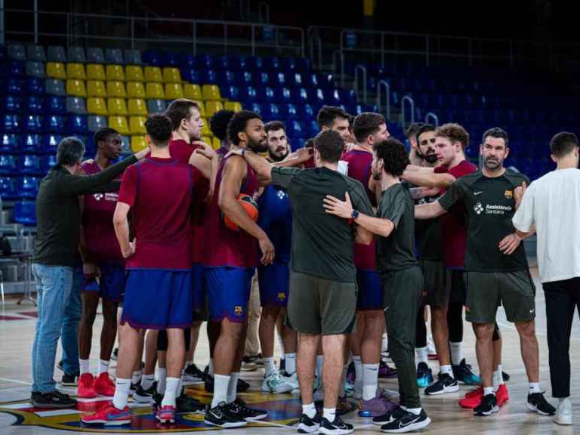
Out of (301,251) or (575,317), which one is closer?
(301,251)

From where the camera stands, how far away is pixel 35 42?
864 inches

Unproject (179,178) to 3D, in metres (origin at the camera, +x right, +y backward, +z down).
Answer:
(-0.80, -7.41, -0.28)

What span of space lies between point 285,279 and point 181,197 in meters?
1.60

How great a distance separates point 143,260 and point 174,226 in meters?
0.33

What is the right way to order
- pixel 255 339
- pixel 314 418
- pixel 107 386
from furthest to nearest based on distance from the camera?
pixel 255 339, pixel 107 386, pixel 314 418

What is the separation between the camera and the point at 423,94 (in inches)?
982

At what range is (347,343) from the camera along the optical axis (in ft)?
24.8

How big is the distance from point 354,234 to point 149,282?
152 cm

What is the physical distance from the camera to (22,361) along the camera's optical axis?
1054 centimetres

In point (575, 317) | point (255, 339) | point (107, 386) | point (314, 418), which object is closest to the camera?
point (314, 418)

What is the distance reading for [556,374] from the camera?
7.30 metres

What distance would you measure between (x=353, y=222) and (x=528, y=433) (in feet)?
6.23

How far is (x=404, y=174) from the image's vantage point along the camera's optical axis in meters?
8.07

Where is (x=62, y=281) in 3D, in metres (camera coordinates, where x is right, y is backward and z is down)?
(-1.86, -8.37, 0.52)

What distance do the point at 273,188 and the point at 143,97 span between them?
43.0 feet

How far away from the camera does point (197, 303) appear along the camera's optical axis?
309 inches

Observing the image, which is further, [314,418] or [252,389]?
[252,389]

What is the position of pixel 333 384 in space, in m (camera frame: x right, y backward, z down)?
(0.30, -7.03, 1.16)

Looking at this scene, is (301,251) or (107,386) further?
(107,386)

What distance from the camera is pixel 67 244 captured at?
8.42 m

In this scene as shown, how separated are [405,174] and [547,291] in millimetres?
1481

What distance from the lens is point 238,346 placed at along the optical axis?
25.1 feet
